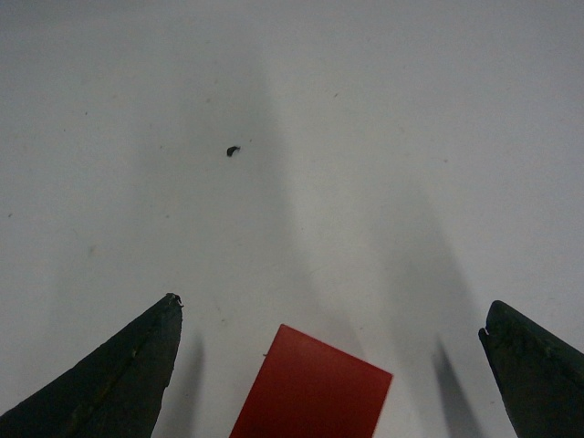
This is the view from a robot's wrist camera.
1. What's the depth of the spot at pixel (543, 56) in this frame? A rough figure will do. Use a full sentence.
Looking through the camera, the spot at pixel (543, 56) is about 188 mm away.
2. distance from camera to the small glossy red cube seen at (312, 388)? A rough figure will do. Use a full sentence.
In camera coordinates, the small glossy red cube seen at (312, 388) has a depth of 92 mm.
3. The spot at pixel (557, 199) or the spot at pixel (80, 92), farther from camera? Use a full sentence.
In terms of distance to the camera, between the spot at pixel (557, 199) and the spot at pixel (80, 92) the larger belongs to the spot at pixel (80, 92).
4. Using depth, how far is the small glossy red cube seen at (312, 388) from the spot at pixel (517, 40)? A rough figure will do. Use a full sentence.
The segment joining the small glossy red cube seen at (312, 388) and the spot at pixel (517, 40) has a length of 205 mm.
